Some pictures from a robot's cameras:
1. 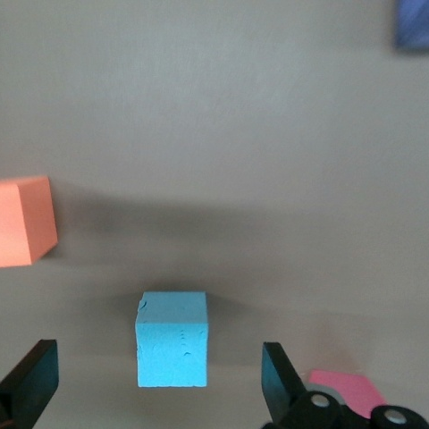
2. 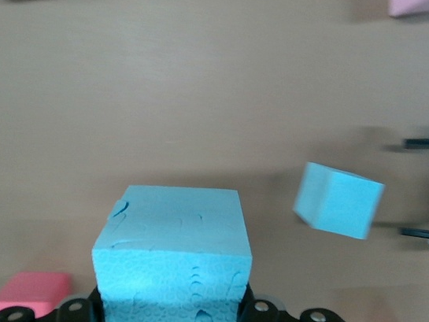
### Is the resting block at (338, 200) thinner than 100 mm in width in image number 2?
Yes.

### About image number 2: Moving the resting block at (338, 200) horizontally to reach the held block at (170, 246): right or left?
Left.

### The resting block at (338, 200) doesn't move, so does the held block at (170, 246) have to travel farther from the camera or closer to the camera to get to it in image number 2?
Farther.

